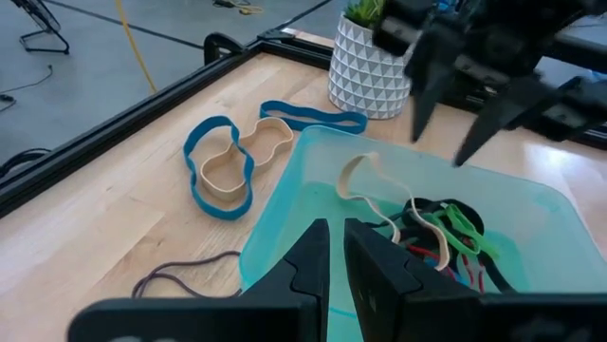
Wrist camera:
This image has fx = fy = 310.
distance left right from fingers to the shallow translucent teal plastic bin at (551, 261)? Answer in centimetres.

right 21.7 centimetres

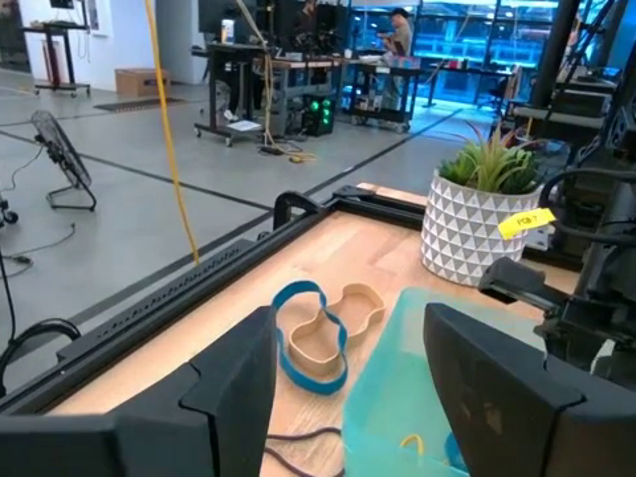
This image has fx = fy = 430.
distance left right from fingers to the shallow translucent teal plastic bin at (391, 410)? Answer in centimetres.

right 5.7 centimetres

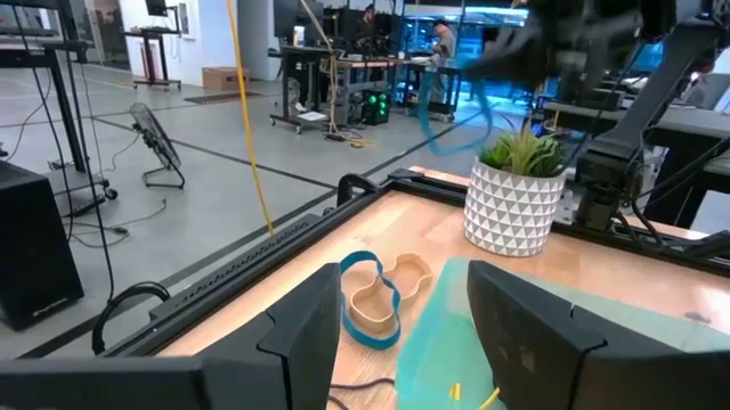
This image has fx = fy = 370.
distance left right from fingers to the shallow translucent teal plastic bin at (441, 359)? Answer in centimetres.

right 6.0 centimetres

